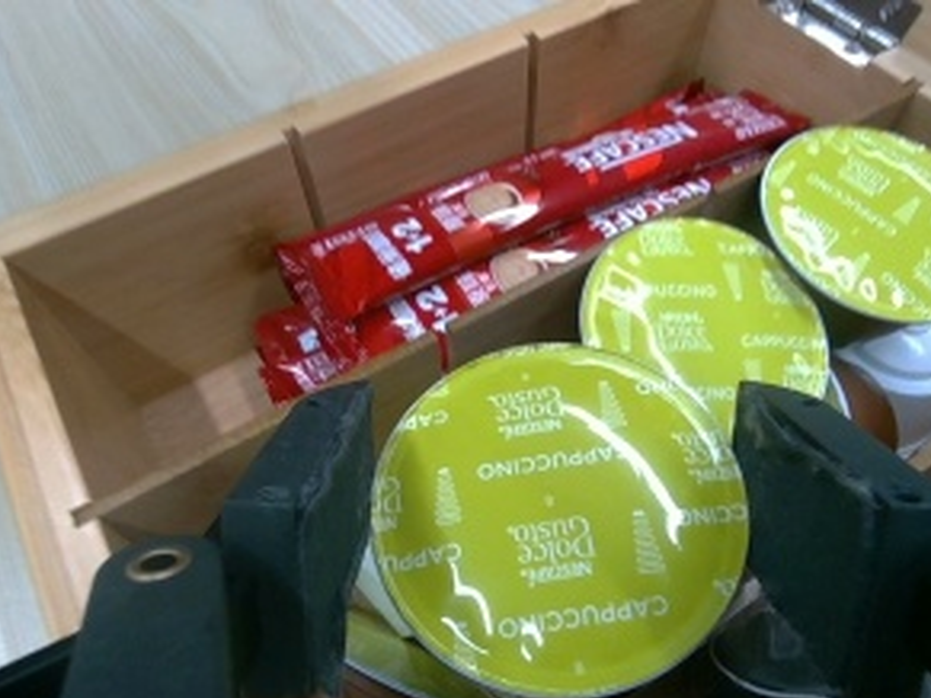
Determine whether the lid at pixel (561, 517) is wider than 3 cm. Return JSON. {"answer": true}
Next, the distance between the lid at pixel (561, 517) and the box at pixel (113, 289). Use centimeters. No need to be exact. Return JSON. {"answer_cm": 14}
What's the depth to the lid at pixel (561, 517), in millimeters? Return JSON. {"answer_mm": 82}
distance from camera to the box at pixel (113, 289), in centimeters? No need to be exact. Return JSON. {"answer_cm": 17}
